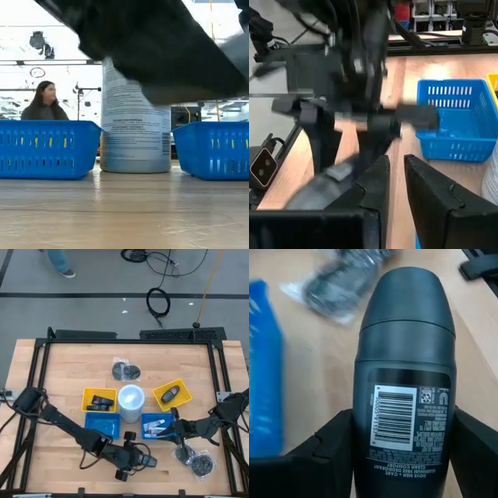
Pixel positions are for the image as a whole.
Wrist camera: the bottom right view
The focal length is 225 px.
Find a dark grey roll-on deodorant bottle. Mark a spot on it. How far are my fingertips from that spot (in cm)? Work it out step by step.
Where the fingertips would meet: pixel (400, 415), depth ≈ 11.0 cm
Dark grey roll-on deodorant bottle: pixel (404, 367), depth ≈ 8.0 cm
Ahead = object depth - fingertip depth = 8.0 - 11.0 = -3.0 cm
Right of the fingertips ≈ -0.1 cm
Down from the fingertips ≈ -2.2 cm
Distance = sqrt(ahead^2 + right^2 + down^2) = sqrt((-3.0)^2 + (-0.1)^2 + (-2.2)^2) = 3.7 cm
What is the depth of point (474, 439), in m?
0.074
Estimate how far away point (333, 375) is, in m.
0.203
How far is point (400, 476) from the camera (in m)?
0.078
